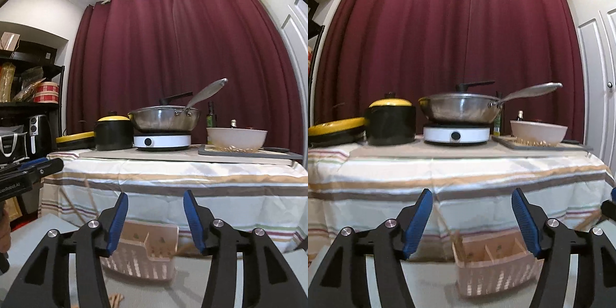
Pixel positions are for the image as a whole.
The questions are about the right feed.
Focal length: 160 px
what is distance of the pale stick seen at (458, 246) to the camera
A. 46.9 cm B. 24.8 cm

B

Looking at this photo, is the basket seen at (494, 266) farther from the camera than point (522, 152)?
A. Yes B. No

B

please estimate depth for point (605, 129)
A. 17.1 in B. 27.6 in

B

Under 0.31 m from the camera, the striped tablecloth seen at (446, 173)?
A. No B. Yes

A

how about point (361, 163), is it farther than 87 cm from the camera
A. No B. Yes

A

